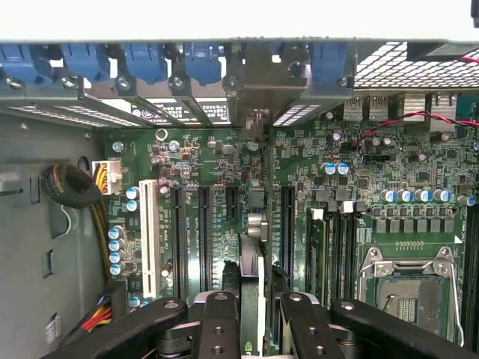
Q: Straight-line distance, the gpu @ (x=253, y=258) to the motherboard @ (x=374, y=179)?
(1) 26.9cm
(2) 13.1cm
(3) 55.2cm
(4) 113.6cm
A: (2) 13.1cm
Q: What's the z-distance of the gpu @ (x=253, y=258) from the camera?
(1) 14.1cm
(2) 6.4cm
A: (1) 14.1cm
Q: Tell me the depth offset from the point at (x=269, y=90) to the point at (x=432, y=209).
(1) 11.1cm
(2) 20.2cm
A: (1) 11.1cm
Q: I need to know if the motherboard @ (x=374, y=179) is closer than 10cm to the camera.
(1) No
(2) Yes
A: (1) No
Q: Determine the distance from the point at (x=432, y=209) to the point at (x=269, y=90).
(1) 8.6cm
(2) 18.4cm
A: (2) 18.4cm
Q: How far does the point at (x=178, y=343) sit from the point at (x=454, y=293)?
(1) 22.9cm
(2) 12.3cm
A: (1) 22.9cm
Q: The point at (x=454, y=293) or the point at (x=308, y=312), farther from camera?
(1) the point at (x=308, y=312)
(2) the point at (x=454, y=293)
A: (2) the point at (x=454, y=293)
